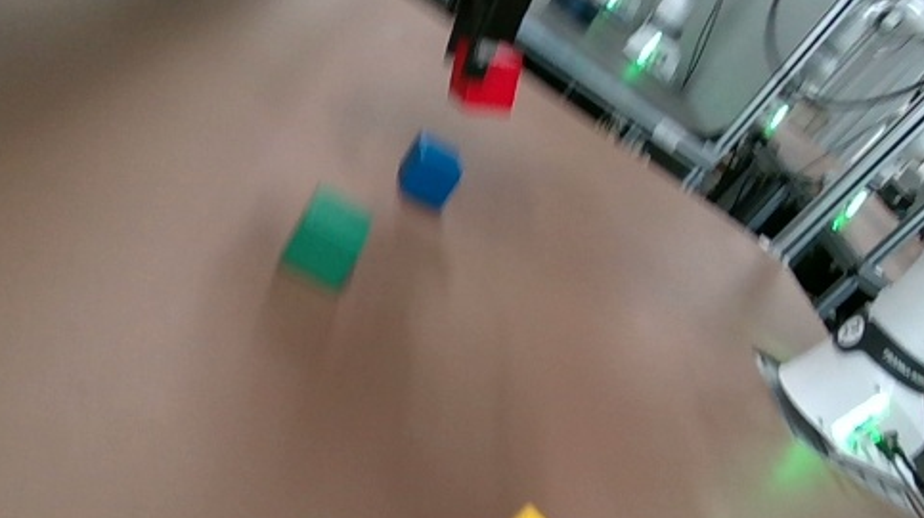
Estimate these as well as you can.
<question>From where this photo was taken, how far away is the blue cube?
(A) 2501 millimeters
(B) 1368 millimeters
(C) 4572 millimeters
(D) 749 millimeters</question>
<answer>D</answer>
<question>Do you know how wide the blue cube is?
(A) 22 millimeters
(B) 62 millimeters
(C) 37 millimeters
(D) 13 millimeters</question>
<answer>B</answer>
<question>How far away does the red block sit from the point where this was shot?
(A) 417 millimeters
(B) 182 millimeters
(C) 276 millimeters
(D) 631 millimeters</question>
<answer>D</answer>
